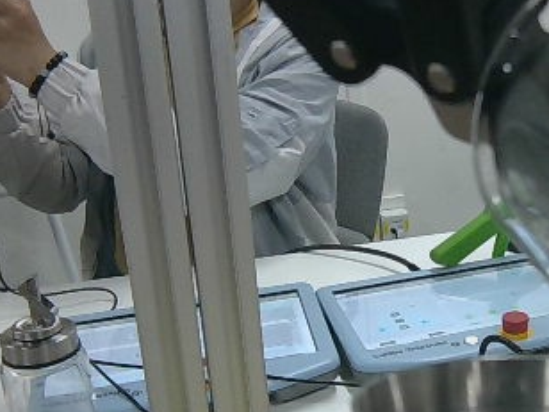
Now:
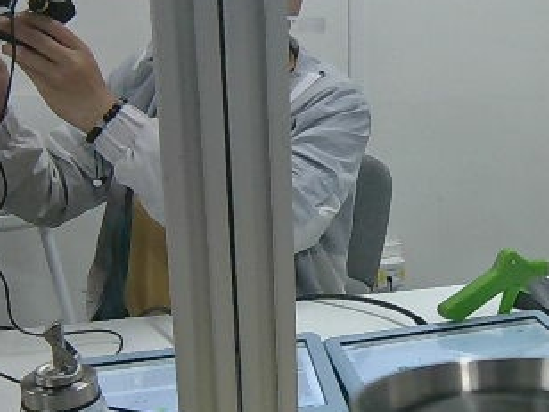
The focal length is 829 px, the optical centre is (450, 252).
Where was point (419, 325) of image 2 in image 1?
[412, 271]
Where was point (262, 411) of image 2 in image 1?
[228, 353]
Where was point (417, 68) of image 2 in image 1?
hidden
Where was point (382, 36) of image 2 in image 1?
out of view
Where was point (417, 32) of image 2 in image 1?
out of view
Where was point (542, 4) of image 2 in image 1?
out of view
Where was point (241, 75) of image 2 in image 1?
[180, 11]
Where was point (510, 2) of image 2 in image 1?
out of view
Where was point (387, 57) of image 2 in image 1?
hidden
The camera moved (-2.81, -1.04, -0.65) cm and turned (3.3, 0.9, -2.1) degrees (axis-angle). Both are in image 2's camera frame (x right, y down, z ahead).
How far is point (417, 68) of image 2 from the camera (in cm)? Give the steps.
In image 1: hidden, so can't triangulate
Depth ≈ 247.2 cm
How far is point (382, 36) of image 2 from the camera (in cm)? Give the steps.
In image 1: out of view, so can't triangulate
Depth ≈ 240.5 cm
